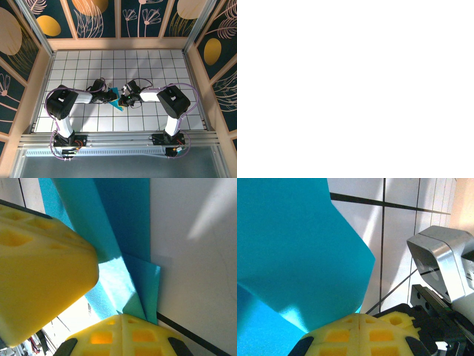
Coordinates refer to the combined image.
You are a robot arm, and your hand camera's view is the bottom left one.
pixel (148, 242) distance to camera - 62 mm
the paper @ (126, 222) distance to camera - 66 mm
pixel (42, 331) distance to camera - 303 mm
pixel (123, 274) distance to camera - 73 mm
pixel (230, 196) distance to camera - 41 mm
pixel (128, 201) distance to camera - 62 mm
